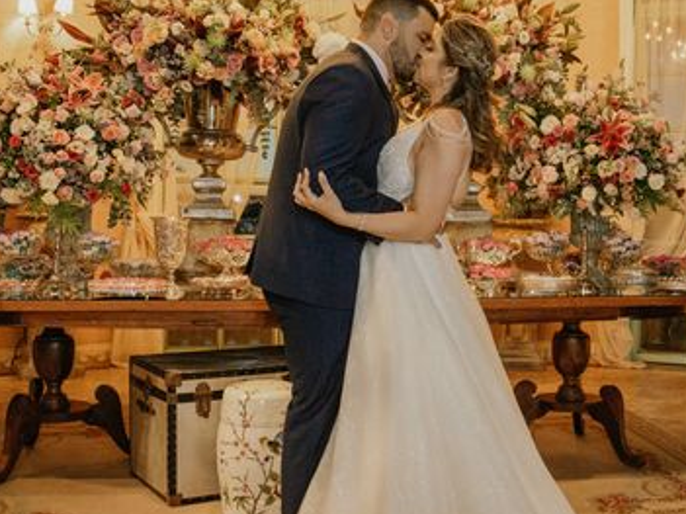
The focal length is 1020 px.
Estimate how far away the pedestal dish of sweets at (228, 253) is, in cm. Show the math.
Edges: (196, 253), (251, 253)
Real size: about 22.0 cm
Size in the image = 251 - 196 = 55 px
Depth = focal length * real size / size in the image = 1020 * 22.0 / 55 = 408.0 cm
